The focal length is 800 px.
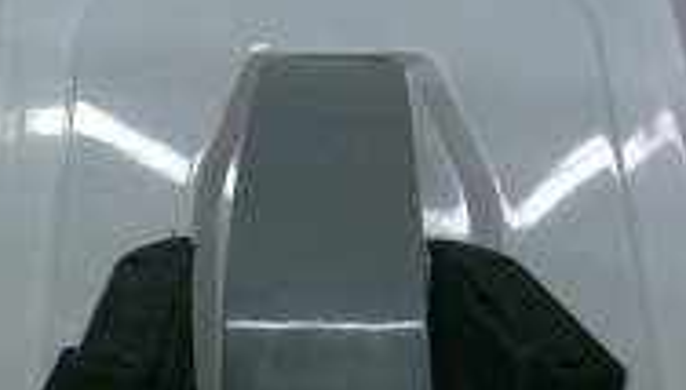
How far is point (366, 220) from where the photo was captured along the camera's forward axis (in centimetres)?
9.7

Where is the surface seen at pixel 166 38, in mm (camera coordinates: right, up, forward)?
(-36, 31, 158)

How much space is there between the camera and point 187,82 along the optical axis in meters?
0.155

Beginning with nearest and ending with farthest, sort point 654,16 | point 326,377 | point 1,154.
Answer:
point 326,377
point 1,154
point 654,16

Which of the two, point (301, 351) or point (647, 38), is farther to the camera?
point (647, 38)

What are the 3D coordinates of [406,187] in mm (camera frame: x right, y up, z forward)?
(8, 1, 102)

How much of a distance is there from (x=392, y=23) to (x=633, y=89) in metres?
0.048

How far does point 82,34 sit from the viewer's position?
0.514 feet

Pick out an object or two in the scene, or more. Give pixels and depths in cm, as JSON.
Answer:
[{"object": "grey handle", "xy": [322, 267], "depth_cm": 9.2}]

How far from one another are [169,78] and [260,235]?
0.072 m

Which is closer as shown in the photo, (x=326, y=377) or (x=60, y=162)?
(x=326, y=377)

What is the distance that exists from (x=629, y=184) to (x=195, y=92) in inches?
3.31

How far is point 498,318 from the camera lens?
0.279ft

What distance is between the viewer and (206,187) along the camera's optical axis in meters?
0.148

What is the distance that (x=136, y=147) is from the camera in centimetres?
14.9

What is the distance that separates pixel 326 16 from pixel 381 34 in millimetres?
11

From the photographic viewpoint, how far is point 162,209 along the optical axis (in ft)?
0.478

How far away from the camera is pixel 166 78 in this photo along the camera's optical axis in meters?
0.155
